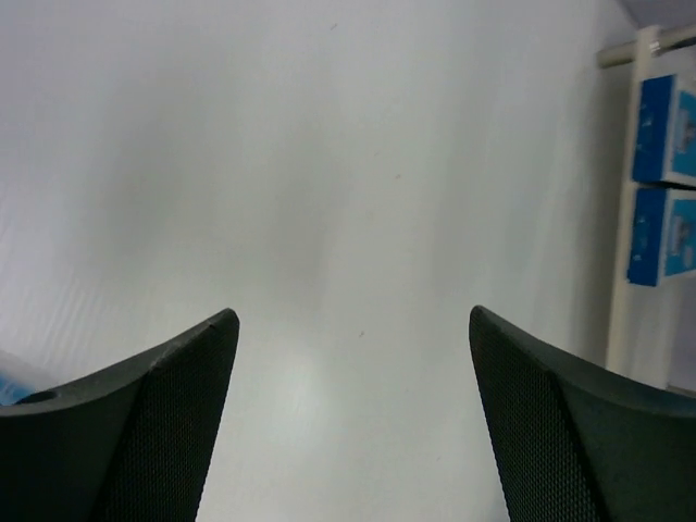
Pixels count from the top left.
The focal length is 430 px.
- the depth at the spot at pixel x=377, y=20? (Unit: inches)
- It's 13.2 inches away.
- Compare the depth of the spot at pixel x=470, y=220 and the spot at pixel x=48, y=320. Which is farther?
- Looks like the spot at pixel x=470, y=220.
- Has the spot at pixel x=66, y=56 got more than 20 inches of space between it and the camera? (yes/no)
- No.
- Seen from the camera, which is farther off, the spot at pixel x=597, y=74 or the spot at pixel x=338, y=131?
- That's the spot at pixel x=597, y=74.
